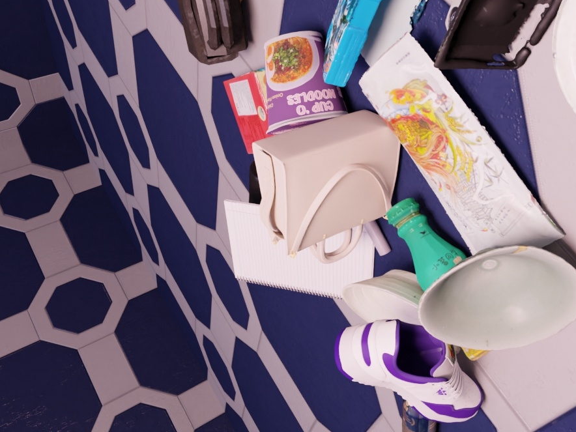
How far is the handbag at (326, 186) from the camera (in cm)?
78.8
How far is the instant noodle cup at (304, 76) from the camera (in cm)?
82.6
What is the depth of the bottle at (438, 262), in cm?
74.2
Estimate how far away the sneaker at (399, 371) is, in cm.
76.8
